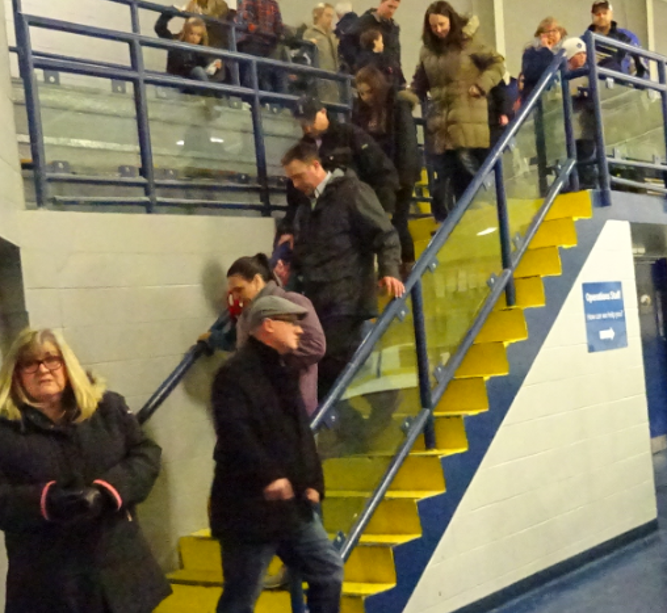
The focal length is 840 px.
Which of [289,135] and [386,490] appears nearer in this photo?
[386,490]

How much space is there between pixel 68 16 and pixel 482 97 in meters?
3.46

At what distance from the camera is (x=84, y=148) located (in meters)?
4.33

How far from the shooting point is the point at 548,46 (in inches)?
215

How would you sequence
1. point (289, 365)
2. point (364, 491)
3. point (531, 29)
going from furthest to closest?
1. point (531, 29)
2. point (364, 491)
3. point (289, 365)

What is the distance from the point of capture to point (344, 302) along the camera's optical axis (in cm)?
361

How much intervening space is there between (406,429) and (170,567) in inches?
52.7

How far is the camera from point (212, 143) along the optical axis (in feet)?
15.9

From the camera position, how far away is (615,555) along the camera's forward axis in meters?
4.65

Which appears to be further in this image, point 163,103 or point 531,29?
point 531,29

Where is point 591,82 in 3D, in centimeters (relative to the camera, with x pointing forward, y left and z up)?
(492, -153, 133)

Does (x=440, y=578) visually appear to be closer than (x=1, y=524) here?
No

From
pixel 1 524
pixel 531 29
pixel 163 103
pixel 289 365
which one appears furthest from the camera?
pixel 531 29

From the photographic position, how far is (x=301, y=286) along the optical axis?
4162 mm

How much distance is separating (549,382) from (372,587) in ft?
5.08

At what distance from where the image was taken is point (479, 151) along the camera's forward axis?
194 inches

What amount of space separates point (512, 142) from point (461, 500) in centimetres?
190

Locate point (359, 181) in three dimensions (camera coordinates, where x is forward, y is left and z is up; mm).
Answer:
(3683, -113, 548)

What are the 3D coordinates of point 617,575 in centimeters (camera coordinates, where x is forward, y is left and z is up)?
(432, -146, -138)

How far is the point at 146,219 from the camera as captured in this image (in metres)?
4.17

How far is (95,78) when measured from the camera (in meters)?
4.51

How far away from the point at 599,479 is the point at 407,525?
1.57 meters

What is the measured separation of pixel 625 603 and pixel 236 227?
8.82 feet
